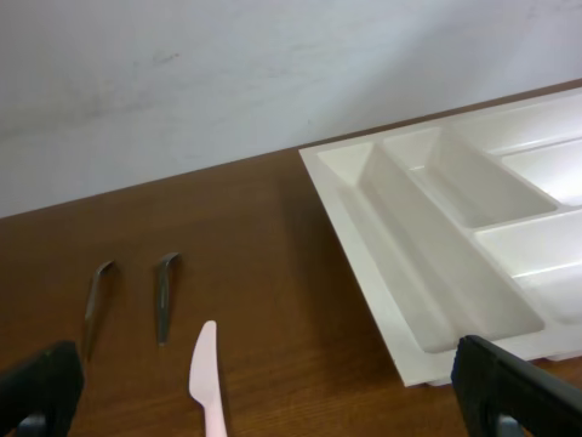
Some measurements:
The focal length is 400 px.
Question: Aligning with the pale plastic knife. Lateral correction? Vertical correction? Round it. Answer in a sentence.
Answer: To face the pale plastic knife head-on, the hand should translate 5 centimeters to the left and 16 centimeters down.

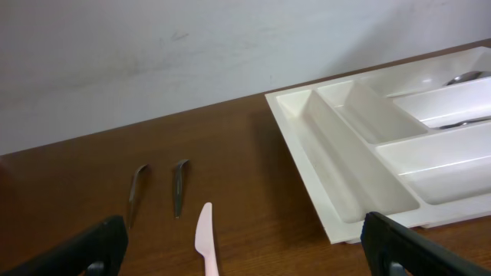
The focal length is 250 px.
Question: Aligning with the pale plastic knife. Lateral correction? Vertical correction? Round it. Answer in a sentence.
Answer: To face the pale plastic knife head-on, the hand should translate 5 centimeters to the left and 16 centimeters down.

